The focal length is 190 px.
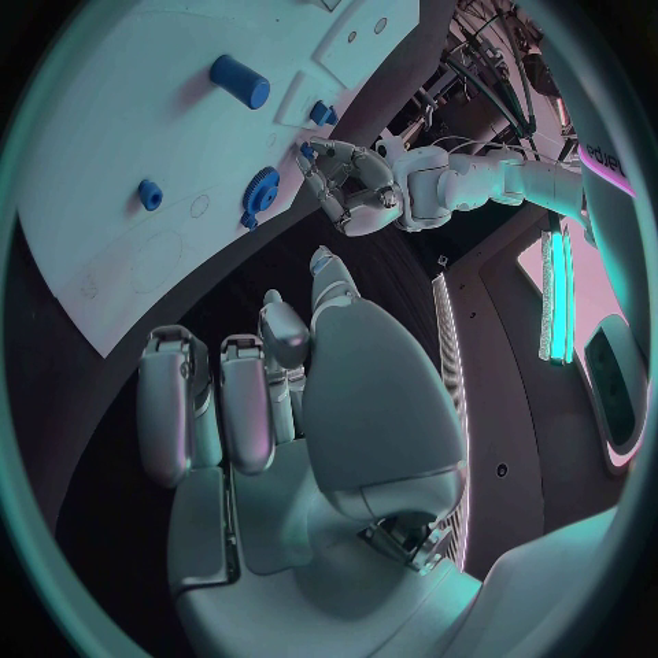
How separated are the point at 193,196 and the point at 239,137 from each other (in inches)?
2.44

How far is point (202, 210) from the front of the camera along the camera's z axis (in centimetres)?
15.9

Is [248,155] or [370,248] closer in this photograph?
[248,155]

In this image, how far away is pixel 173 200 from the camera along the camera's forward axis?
113mm

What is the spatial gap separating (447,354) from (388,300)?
4.311 feet

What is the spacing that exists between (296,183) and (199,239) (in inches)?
8.89

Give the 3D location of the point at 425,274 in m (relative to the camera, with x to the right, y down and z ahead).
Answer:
(1.670, -0.701, 2.709)

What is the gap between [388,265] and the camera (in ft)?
5.473

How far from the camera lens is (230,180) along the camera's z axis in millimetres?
165

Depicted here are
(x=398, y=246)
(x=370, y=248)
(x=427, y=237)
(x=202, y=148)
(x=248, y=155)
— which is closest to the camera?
(x=202, y=148)

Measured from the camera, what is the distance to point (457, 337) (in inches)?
86.15

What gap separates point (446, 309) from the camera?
8.258 feet

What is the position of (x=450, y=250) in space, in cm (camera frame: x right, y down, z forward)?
(229.6, -113.4, 277.3)

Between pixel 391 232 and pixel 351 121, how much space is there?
204.4cm

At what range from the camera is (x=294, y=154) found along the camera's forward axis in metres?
0.233

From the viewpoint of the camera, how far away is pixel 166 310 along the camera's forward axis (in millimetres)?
210

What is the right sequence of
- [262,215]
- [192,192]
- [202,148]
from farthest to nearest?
[262,215] → [192,192] → [202,148]

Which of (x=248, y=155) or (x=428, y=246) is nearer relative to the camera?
(x=248, y=155)

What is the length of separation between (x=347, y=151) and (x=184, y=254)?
24.1cm

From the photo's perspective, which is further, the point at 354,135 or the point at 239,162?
the point at 354,135

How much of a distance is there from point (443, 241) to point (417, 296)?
153.3 cm

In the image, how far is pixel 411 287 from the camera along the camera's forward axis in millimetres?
1982

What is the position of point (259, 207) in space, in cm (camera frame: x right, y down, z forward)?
(-9.1, -13.8, 23.3)
